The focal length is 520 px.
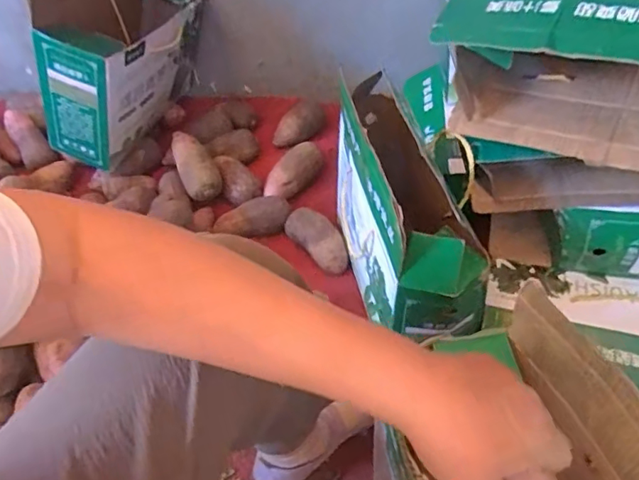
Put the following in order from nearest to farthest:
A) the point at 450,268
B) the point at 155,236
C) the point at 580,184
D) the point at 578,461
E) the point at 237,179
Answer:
the point at 155,236, the point at 578,461, the point at 450,268, the point at 580,184, the point at 237,179

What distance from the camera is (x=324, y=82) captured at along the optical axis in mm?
1267

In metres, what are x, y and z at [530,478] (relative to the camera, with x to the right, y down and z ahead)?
(0.124, 0.140, 0.308)

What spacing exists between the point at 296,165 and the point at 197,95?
15.02 inches

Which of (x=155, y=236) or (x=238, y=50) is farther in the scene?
(x=238, y=50)

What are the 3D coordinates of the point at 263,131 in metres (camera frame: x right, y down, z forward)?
(-0.124, -0.237, 1.146)

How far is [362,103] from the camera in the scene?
86.5cm

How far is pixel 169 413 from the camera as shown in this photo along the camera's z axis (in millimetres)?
383

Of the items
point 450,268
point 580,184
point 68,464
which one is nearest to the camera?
point 68,464

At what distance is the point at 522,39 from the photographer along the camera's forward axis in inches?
19.82

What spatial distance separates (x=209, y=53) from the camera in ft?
3.803

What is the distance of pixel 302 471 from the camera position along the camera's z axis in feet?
2.264

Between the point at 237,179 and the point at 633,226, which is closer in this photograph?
the point at 633,226

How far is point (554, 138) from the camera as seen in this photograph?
1.920ft

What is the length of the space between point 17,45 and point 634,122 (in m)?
1.172

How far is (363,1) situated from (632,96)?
2.329 ft

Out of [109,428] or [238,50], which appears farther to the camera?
[238,50]

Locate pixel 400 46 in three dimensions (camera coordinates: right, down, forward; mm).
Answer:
(184, -437, 1182)

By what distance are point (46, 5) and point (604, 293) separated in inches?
39.39

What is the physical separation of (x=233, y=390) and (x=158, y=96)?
0.778 metres

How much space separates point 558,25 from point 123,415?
50.2cm

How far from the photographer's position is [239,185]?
101.8 cm

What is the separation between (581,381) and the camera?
382 mm
